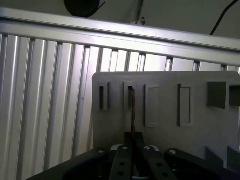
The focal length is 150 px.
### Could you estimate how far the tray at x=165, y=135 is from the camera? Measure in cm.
I'd estimate 20.8 cm.

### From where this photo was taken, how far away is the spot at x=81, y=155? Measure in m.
Around 0.102 m.

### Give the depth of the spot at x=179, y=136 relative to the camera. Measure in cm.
Close to 20.8 cm.

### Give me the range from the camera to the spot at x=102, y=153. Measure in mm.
Around 107 mm.

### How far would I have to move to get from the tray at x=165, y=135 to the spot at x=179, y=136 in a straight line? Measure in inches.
About 0.8 in apart.

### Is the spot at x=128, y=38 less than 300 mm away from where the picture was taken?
Yes

